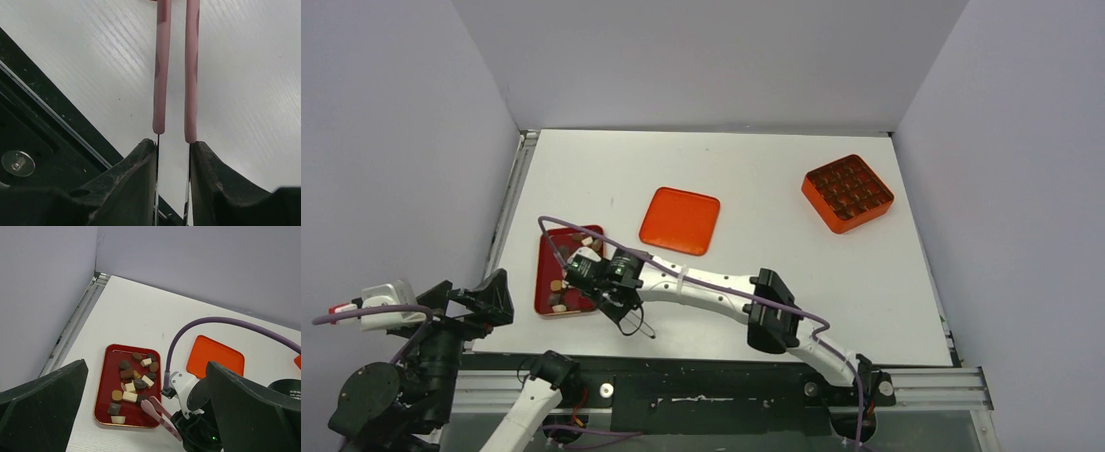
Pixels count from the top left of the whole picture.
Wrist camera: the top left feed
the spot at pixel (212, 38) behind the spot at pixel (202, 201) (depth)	12 cm
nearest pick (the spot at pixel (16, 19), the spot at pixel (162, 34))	the spot at pixel (162, 34)
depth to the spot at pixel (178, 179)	26 cm
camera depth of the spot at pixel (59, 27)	20 cm
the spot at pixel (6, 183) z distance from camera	27 cm
